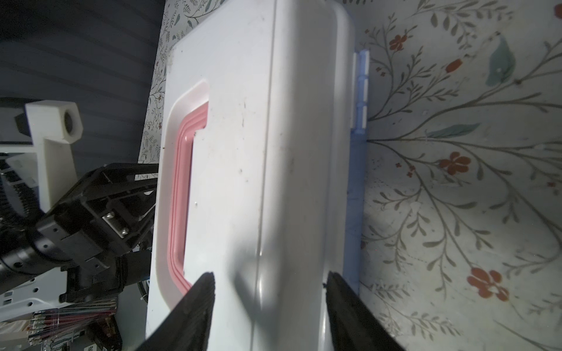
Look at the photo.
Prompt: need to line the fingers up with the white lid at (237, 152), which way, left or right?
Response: Easy: left.

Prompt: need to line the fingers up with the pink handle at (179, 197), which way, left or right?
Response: Easy: left.

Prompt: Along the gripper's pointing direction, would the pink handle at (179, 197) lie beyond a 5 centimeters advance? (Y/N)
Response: Y

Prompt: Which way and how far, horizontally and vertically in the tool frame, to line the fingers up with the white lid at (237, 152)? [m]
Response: The gripper should go 0.014 meters left and 0.053 meters up.

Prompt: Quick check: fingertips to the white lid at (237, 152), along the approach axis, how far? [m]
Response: The white lid at (237, 152): 0.025 meters.

